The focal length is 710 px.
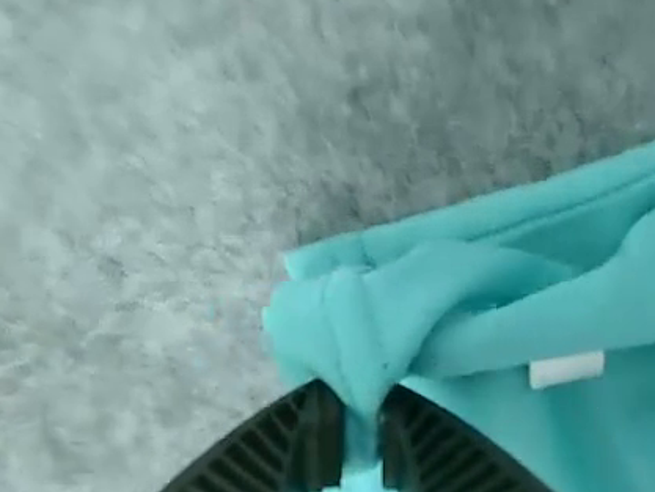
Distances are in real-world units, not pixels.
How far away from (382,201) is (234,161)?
3.6cm

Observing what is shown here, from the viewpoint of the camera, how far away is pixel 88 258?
178 millimetres

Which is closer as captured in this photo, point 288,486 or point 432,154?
point 288,486

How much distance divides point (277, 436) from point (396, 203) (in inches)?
2.68

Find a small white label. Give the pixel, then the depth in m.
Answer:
[567, 370], 0.139 m

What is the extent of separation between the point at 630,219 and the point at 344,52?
73 mm

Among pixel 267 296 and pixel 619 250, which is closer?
pixel 619 250

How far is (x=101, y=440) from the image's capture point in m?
0.179

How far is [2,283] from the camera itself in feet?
0.600

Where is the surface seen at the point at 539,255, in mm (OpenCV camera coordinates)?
(44, 2, 145)

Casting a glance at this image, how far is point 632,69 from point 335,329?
8.6cm

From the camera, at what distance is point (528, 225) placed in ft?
0.477

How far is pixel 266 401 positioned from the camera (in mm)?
170

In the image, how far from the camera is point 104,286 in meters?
0.178

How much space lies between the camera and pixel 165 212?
0.174 meters

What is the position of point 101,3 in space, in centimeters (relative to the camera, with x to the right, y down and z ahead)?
(-5.2, -5.6, 17.6)

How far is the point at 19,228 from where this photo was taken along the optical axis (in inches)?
7.15
